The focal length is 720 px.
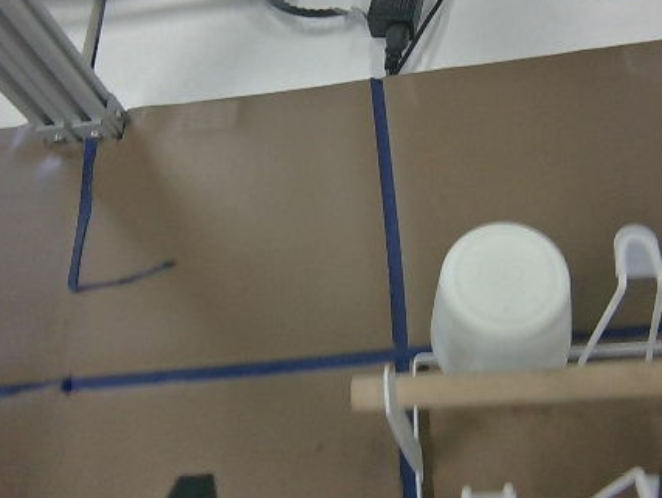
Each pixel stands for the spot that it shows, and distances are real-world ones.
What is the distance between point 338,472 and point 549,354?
0.19m

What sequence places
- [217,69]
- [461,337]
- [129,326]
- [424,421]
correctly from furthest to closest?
[217,69]
[129,326]
[424,421]
[461,337]

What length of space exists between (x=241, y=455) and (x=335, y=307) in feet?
0.37

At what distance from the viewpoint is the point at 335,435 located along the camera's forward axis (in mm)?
464

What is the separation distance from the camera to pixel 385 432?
458 millimetres

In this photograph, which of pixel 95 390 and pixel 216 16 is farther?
pixel 216 16

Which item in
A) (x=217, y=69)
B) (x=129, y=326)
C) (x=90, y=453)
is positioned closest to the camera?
(x=90, y=453)

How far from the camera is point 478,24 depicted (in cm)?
68.3

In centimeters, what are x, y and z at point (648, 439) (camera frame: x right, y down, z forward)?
(18.9, 11.4, 42.1)

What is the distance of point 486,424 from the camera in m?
0.44

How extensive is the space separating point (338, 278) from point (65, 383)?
20.4 cm

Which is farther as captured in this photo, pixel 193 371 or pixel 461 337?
pixel 193 371

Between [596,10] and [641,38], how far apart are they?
0.05 meters

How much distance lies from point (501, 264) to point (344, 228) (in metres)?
0.22

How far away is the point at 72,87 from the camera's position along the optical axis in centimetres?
55.1

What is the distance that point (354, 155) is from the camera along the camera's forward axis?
0.55m

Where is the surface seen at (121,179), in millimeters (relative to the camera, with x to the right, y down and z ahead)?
(-167, -56, 588)

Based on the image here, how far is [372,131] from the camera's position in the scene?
22.04 inches

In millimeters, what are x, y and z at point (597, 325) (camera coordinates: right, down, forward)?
(172, 49, 457)

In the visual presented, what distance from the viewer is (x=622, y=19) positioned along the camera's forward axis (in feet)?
2.14

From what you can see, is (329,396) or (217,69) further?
(217,69)

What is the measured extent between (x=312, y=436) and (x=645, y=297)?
0.23 meters

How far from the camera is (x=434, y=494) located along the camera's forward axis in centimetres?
43.3
